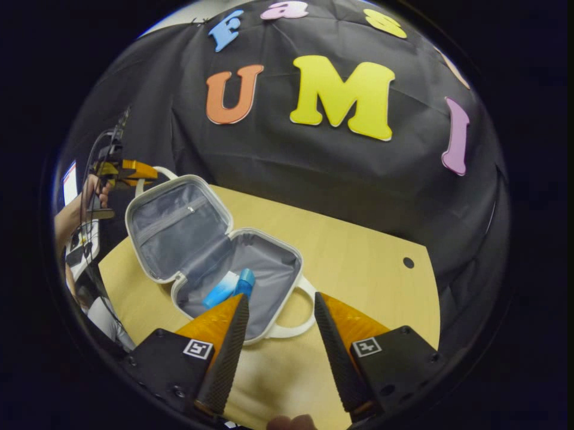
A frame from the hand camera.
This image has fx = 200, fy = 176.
The scene depth at the surface at (350, 327) is 9 cm.
The camera sees the surface at (373, 215) at a depth of 72 cm.
The surface at (368, 245) has a depth from the camera of 59 cm.
The camera sees the surface at (203, 174) at a depth of 77 cm.
For the surface at (208, 345) versus the surface at (261, 186), closer to the camera is the surface at (208, 345).
As the crow flies, the surface at (150, 122) to the surface at (368, 245) is 104 cm.
The estimated depth of the surface at (150, 122) from the camera is 63 cm.
